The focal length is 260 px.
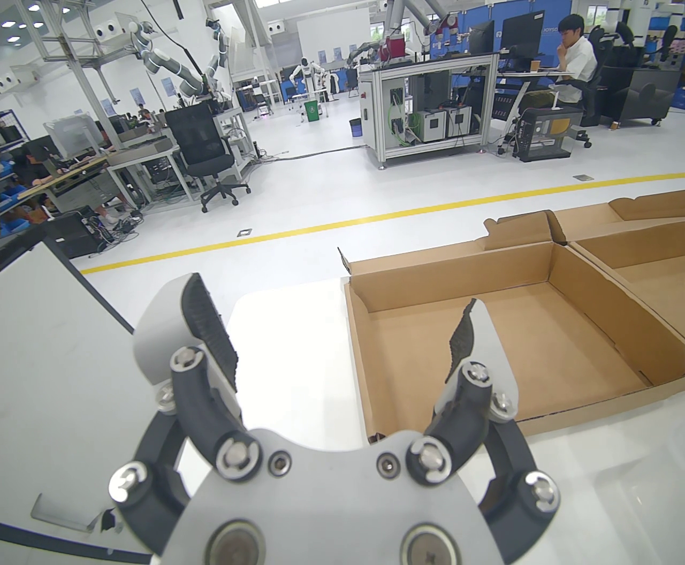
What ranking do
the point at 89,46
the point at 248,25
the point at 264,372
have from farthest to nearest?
the point at 248,25 > the point at 89,46 > the point at 264,372

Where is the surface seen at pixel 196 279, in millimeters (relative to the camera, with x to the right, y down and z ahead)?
(-56, -3, 103)

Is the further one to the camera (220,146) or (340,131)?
(340,131)

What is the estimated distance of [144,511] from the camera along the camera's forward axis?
0.187 ft

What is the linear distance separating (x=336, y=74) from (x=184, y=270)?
5820 mm

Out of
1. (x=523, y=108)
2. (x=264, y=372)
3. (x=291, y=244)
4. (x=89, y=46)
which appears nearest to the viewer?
(x=264, y=372)

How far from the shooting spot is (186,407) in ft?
0.23

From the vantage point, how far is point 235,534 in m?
0.05

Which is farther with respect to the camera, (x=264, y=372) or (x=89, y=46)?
(x=89, y=46)

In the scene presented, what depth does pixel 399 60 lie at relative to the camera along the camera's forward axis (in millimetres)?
2528

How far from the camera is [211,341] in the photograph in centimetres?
9.7

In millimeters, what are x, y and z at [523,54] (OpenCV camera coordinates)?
(1796, -2185, 2192)

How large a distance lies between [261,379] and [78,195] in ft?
13.23

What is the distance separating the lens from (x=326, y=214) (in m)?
2.29

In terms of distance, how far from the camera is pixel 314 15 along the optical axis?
15.772 ft

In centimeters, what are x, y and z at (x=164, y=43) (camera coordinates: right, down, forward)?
(-224.7, -321.2, 308.6)

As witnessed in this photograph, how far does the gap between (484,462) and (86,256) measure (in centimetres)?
372.2

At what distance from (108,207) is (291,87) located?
15.578 ft

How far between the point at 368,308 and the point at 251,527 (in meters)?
0.36

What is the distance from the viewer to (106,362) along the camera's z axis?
465 millimetres

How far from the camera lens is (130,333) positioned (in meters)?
0.54

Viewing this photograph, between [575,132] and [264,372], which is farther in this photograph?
[575,132]

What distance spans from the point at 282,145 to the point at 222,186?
1.94 m
